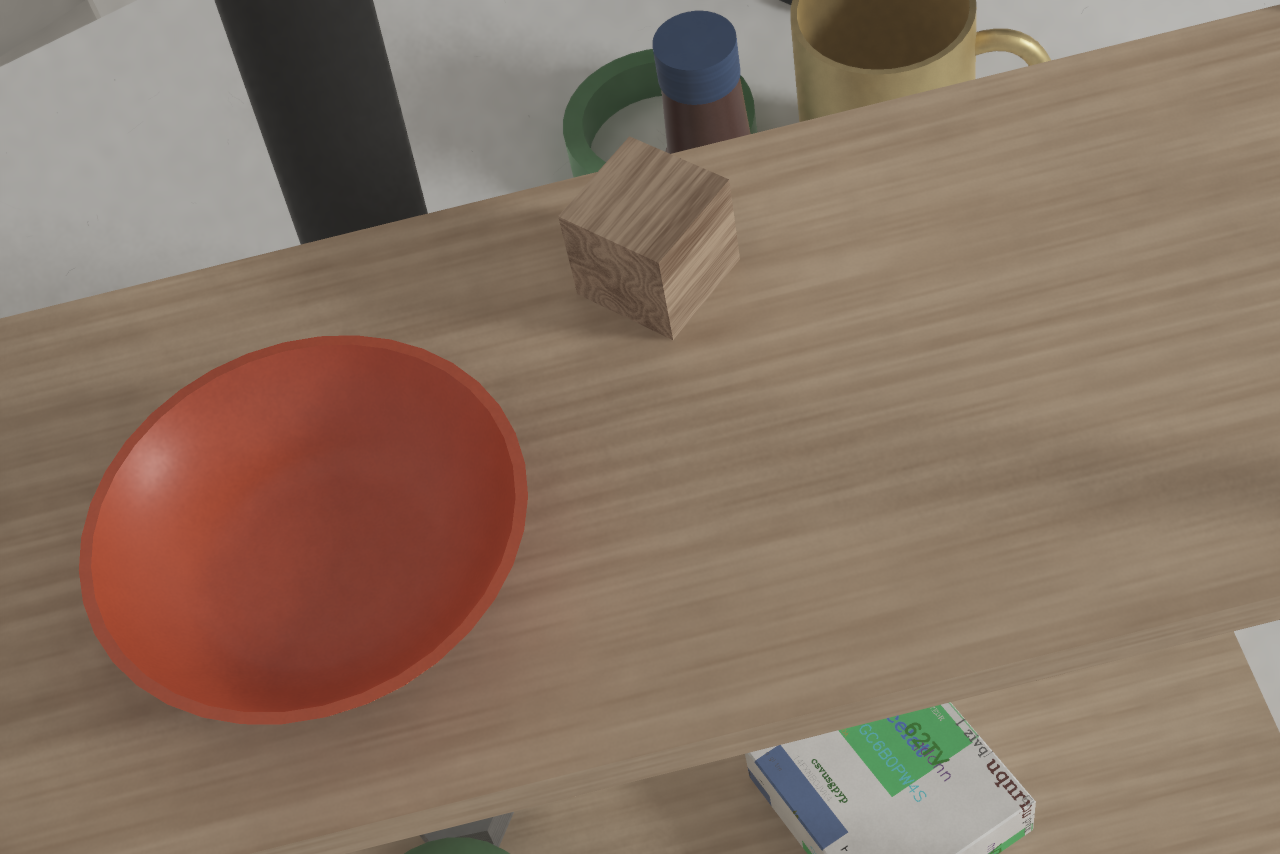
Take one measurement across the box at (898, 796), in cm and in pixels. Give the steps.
Real size ≈ 8.5 cm
Edge pixels: (786, 825), (1007, 769)
Apparent size = √((1007 - 786)² + (825 - 769)²) = 228 px
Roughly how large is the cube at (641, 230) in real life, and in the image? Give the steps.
Real size ≈ 4.7 cm
Edge pixels: (574, 199), (727, 272)
Apparent size = √((727 - 574)² + (272 - 199)²) = 170 px
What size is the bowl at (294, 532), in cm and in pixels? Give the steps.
Real size ≈ 10.8 cm
Edge pixels: (83, 603), (522, 456)
Apparent size = √((522 - 83)² + (603 - 456)²) = 463 px
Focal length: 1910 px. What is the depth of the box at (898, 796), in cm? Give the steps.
Distance from the camera = focal length · real size / apparent size = 1910 · 8.5 / 228 = 71.2 cm
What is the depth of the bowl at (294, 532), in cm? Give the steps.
Distance from the camera = focal length · real size / apparent size = 1910 · 10.8 / 463 = 44.6 cm
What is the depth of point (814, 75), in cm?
84.0
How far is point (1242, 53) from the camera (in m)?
0.532
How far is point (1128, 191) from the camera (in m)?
0.509
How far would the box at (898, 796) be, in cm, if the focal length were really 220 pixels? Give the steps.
Distance from the camera = focal length · real size / apparent size = 220 · 8.5 / 228 = 8.2 cm
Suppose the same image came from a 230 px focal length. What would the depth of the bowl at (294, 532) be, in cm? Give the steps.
Distance from the camera = focal length · real size / apparent size = 230 · 10.8 / 463 = 5.4 cm
